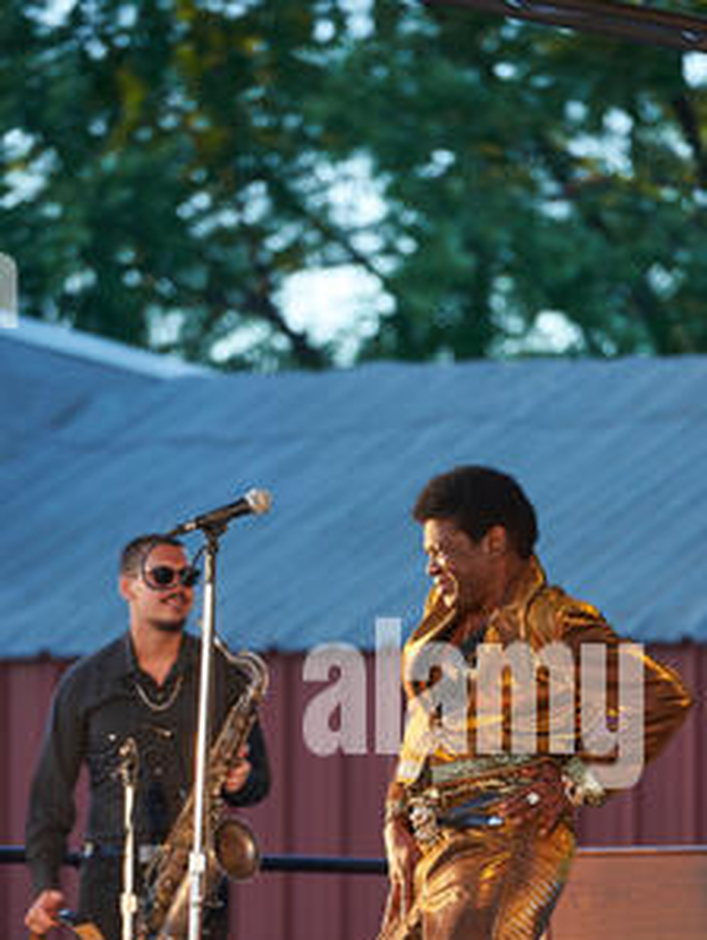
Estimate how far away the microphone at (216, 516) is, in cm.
1397.3
